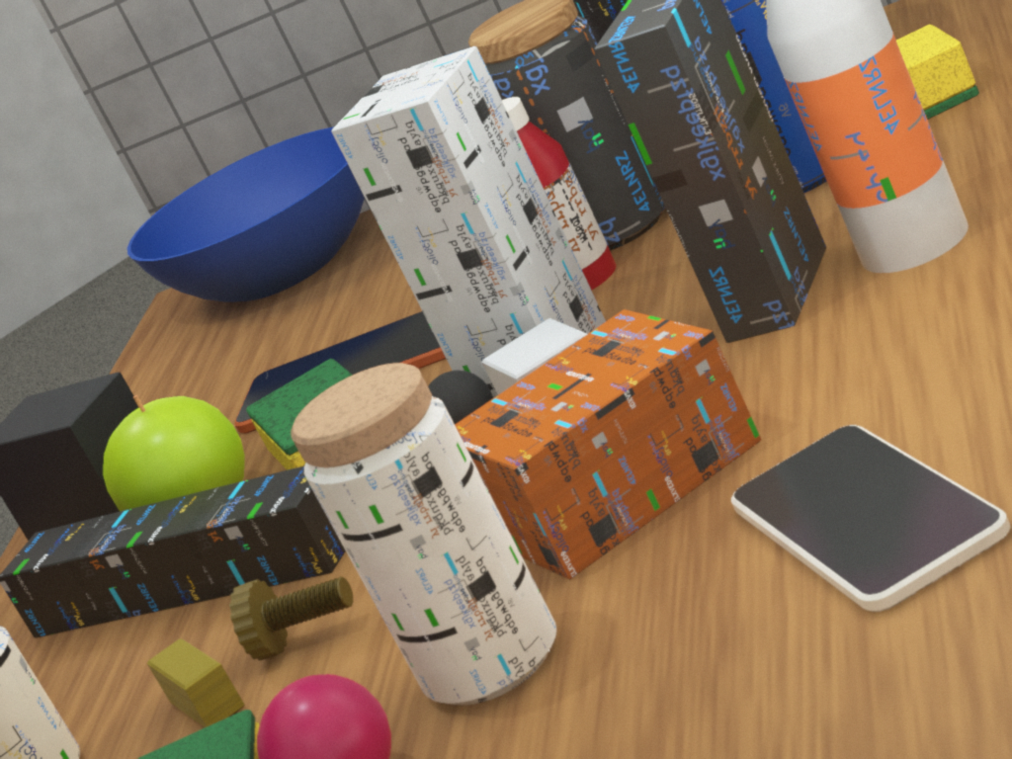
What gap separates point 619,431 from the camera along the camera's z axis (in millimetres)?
1040

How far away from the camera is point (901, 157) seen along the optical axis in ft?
3.789

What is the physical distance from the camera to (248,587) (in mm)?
1095

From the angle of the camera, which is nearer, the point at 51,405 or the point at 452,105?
the point at 452,105

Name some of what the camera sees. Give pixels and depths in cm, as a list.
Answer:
- jar (572,109): 135.3 cm
- box (607,437): 103.7 cm

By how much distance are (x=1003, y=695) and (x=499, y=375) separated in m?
0.426

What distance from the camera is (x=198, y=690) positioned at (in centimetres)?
105.6

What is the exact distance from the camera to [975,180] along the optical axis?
48.94 inches

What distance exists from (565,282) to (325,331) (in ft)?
0.936

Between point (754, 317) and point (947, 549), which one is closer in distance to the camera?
point (947, 549)

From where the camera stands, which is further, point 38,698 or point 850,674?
point 38,698

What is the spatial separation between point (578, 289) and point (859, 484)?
12.62 inches

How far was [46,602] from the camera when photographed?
1.235 meters

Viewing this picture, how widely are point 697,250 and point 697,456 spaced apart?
0.151 m

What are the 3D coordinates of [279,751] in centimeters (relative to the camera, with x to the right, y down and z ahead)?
(-9.4, 15.4, 92.4)

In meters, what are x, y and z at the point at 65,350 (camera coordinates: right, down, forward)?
(-0.814, -0.054, 4.136)

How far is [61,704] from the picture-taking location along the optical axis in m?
1.163

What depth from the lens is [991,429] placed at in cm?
99.3
